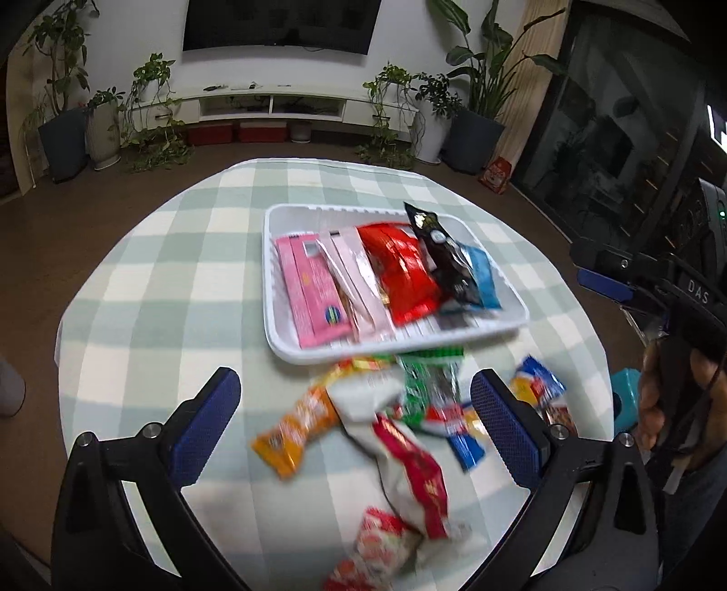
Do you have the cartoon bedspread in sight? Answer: no
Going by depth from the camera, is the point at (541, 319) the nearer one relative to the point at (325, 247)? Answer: no
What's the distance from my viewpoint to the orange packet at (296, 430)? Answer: 15.8 centimeters
